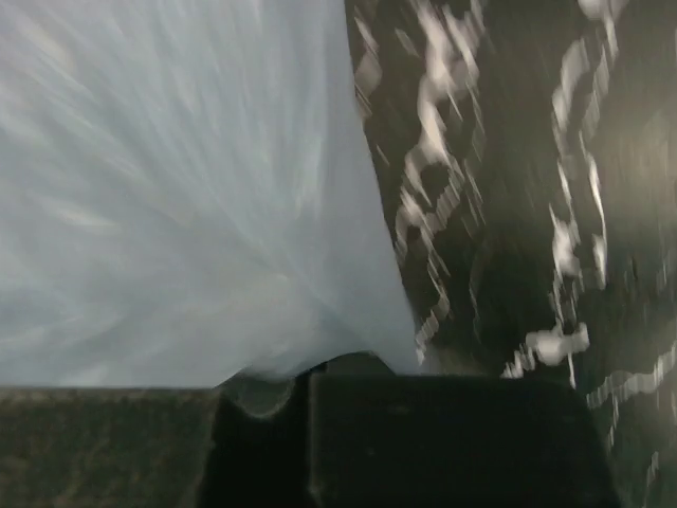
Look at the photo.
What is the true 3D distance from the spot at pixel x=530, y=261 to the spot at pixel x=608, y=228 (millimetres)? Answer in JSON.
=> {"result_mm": 30}
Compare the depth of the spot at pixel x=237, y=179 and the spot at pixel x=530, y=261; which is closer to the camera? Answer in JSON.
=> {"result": "spot at pixel x=530, y=261"}
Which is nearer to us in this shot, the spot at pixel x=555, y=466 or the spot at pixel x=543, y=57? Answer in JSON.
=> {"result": "spot at pixel x=555, y=466"}
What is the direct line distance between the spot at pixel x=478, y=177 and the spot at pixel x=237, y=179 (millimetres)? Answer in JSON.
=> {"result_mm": 113}
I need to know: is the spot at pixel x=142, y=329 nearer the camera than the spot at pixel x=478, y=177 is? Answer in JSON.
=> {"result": false}
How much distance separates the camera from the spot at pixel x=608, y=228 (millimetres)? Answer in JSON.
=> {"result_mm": 162}
